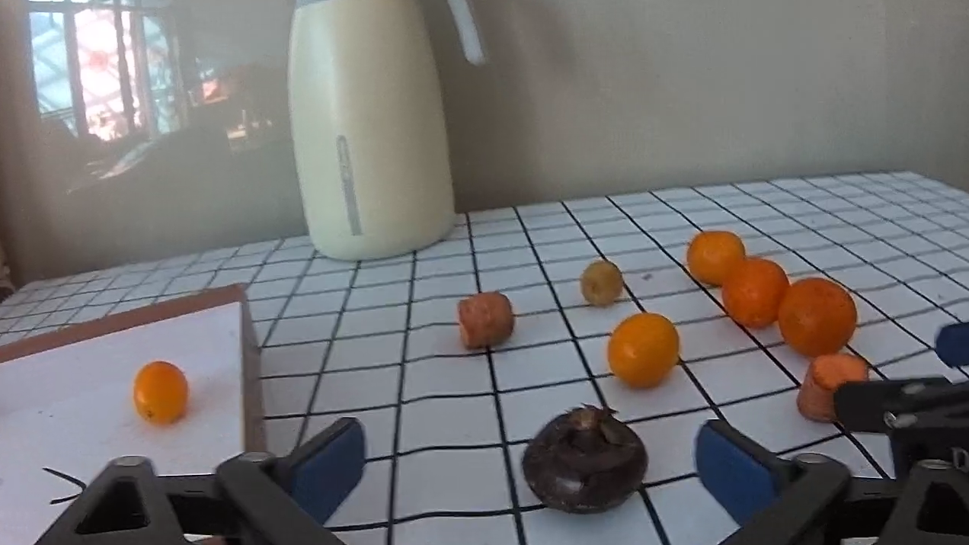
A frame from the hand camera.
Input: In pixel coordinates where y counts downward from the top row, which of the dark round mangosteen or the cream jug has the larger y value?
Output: The dark round mangosteen
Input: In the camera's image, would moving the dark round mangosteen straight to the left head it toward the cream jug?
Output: Yes
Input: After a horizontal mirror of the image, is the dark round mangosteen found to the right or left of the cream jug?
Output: Left
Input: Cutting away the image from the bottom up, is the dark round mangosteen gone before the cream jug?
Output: Yes
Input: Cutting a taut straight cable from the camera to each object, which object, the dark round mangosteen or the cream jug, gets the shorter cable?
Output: The dark round mangosteen
